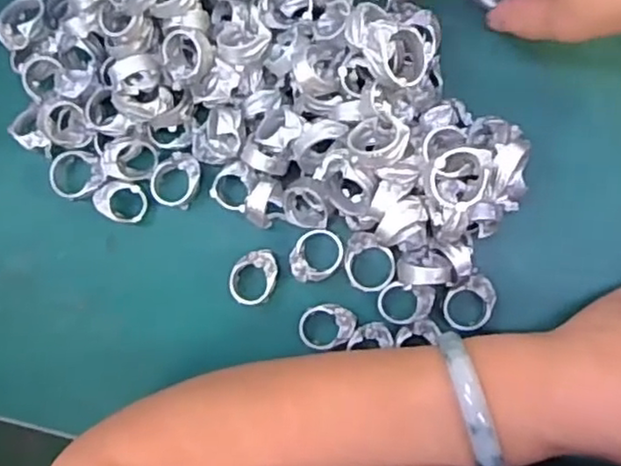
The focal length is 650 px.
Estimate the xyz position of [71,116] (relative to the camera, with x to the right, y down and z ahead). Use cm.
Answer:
(-13.1, -6.3, 34.8)

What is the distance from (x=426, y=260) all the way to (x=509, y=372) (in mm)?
69

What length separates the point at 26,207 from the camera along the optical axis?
36.1 centimetres

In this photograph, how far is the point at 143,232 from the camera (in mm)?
353

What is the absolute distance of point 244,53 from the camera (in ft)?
1.016

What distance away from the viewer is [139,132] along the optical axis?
1.109 feet

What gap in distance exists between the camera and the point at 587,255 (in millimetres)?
322

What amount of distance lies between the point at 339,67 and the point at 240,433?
171 millimetres

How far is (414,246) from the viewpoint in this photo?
315 millimetres

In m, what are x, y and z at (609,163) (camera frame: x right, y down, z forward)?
(0.145, -0.033, 0.323)

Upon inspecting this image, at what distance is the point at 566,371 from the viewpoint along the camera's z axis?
27.1 cm

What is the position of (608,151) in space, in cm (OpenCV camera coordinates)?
(14.5, -3.9, 32.3)

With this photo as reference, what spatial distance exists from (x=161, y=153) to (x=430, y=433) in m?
0.195

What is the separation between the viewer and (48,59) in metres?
0.346

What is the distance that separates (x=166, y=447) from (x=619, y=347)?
0.193 meters

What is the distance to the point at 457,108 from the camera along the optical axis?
0.321 metres
